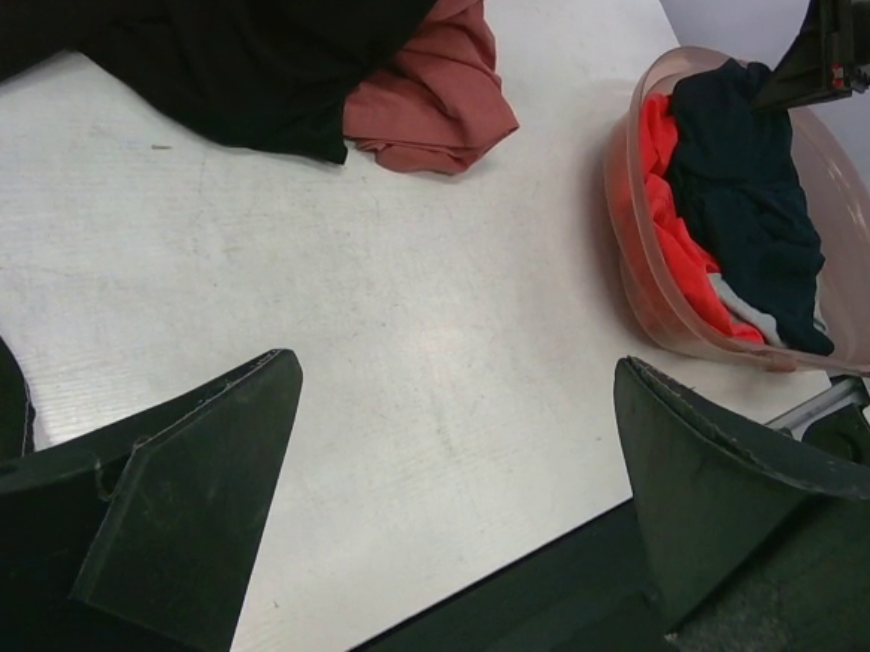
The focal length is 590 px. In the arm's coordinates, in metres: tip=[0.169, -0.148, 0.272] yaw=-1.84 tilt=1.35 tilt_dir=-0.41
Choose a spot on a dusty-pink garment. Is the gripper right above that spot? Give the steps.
Dusty-pink garment: at (433, 111)
Spot straight below the gripper: (241, 479)
Gap right in the picture: about 0.090 m
Gap up in the picture: about 0.289 m
Picture right, in the arm's axes = (cos(yaw), sin(yaw)) = (cos(-1.84), sin(-1.84)) = (-0.266, -0.964)
Picture up, in the arm's axes = (-sin(yaw), cos(yaw)) = (0.964, -0.266)
Move = gap right * picture right + gap up * picture up = 0.090 * (-0.266, -0.964) + 0.289 * (0.964, -0.266) = (0.255, -0.164) m
New position = tip + move = (0.169, -0.148) + (0.255, -0.164) = (0.424, -0.312) m
Length of the move = sqrt(0.255^2 + (-0.164)^2) = 0.303 m
Lined up (within 0.02 m)? 0.303 >= 0.02, so no
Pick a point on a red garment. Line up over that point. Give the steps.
Red garment: at (691, 263)
Spot straight below the gripper: (241, 479)
Gap right in the picture: about 0.300 m
Gap up in the picture: about 0.182 m
Picture right, in the arm's axes = (cos(yaw), sin(yaw)) = (cos(-1.84), sin(-1.84)) = (-0.266, -0.964)
Picture up, in the arm's axes = (-sin(yaw), cos(yaw)) = (0.964, -0.266)
Move = gap right * picture right + gap up * picture up = 0.300 * (-0.266, -0.964) + 0.182 * (0.964, -0.266) = (0.096, -0.338) m
New position = tip + move = (0.169, -0.148) + (0.096, -0.338) = (0.265, -0.486) m
Length of the move = sqrt(0.096^2 + (-0.338)^2) = 0.351 m
Lined up to begin with (within 0.02 m)? 0.351 >= 0.02, so no
